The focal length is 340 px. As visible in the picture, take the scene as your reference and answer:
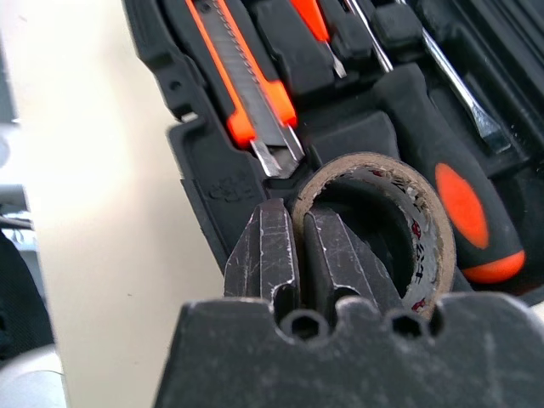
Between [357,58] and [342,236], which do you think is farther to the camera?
[357,58]

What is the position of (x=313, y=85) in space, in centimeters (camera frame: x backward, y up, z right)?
(-14.5, 5.2, 1.9)

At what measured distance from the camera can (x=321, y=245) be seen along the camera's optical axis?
0.234 feet

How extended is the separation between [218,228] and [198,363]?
80mm

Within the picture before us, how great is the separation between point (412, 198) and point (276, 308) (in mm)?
61

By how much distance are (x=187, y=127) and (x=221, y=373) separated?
0.107 m

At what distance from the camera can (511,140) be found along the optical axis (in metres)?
0.138

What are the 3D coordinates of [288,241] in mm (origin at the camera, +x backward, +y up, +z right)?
(-72, -8, 4)

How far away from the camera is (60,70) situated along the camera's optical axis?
17.7 centimetres

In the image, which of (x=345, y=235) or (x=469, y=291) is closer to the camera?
(x=345, y=235)

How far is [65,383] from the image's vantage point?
0.136 m

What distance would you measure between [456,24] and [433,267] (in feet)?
0.384

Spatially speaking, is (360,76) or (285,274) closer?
(285,274)

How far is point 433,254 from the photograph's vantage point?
94mm

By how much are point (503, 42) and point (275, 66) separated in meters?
0.094

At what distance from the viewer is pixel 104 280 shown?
0.146 metres

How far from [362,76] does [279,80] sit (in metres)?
0.039

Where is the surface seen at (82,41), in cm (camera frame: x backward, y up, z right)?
(-18.2, 9.0, -10.3)

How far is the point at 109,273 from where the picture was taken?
0.482ft

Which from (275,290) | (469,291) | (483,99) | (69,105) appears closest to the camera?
(275,290)

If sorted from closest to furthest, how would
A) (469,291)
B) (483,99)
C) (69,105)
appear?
1. (469,291)
2. (483,99)
3. (69,105)

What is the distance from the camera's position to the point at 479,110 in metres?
0.139

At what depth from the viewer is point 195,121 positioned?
0.133 m
